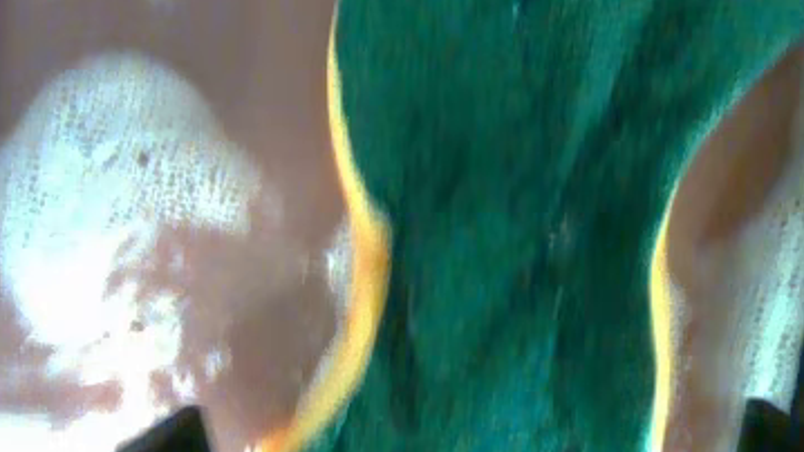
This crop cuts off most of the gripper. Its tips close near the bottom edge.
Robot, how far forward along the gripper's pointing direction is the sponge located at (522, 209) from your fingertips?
0.032 m
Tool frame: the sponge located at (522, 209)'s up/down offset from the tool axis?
up by 0.018 m
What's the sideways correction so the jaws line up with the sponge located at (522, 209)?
right by 0.008 m
